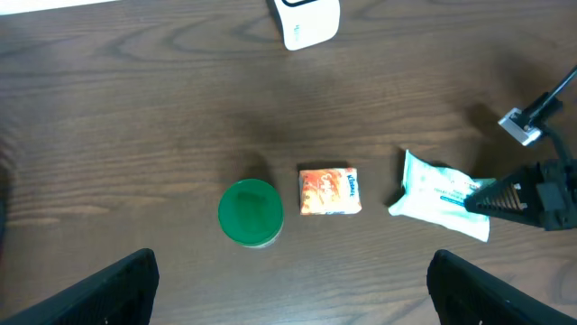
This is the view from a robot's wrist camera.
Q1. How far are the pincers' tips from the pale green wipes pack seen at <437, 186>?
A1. 32.4 cm

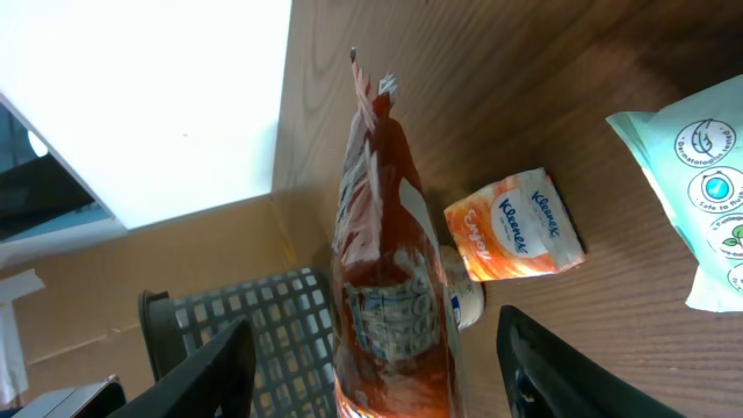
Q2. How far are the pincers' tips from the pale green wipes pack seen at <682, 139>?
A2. 11.5 cm

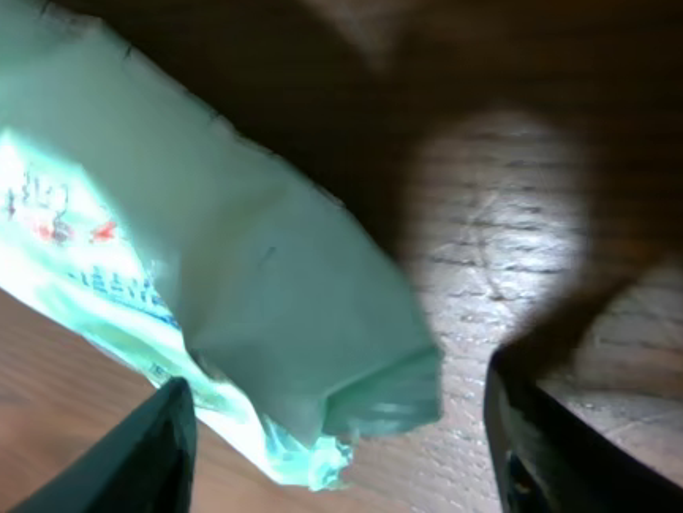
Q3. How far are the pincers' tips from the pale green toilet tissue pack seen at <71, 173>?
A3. 6.0 cm

